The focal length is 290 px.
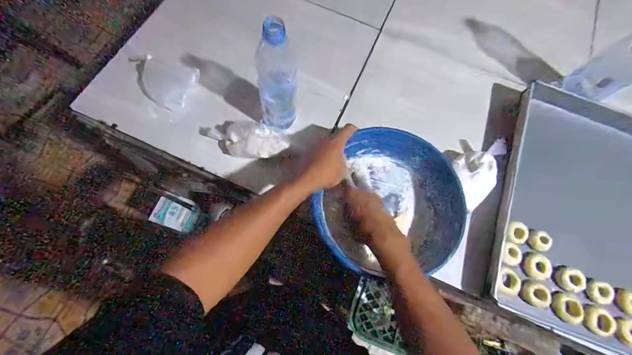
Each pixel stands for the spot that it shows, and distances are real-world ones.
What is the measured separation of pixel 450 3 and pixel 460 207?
57.0 cm

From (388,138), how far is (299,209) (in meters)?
0.225

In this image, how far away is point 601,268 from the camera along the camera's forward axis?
0.685 meters

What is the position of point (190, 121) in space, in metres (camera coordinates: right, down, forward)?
(-0.267, -0.120, 0.606)

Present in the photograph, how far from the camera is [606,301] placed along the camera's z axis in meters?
0.521

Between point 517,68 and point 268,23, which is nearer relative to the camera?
point 268,23

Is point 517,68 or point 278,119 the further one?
point 517,68

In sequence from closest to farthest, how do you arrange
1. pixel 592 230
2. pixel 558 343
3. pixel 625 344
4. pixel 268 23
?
pixel 268 23 < pixel 625 344 < pixel 558 343 < pixel 592 230

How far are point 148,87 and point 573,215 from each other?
3.596 ft

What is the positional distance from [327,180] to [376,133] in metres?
0.146

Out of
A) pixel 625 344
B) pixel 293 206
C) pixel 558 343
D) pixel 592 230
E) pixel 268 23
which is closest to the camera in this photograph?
pixel 268 23

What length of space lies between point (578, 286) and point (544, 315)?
9.0 cm

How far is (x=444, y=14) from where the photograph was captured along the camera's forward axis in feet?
2.463

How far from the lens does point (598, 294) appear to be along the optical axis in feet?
1.711

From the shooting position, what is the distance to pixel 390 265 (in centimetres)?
44.2

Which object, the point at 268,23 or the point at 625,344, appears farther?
the point at 625,344

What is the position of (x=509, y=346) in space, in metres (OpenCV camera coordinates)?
(0.448, 0.390, 0.661)

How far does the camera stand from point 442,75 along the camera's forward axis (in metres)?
0.778

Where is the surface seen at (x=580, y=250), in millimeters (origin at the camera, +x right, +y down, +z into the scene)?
(682, 189, 737)

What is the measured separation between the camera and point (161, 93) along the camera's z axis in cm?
59.0

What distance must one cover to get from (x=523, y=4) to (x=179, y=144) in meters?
0.860

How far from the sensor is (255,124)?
52.8 cm

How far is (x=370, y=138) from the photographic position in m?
0.545
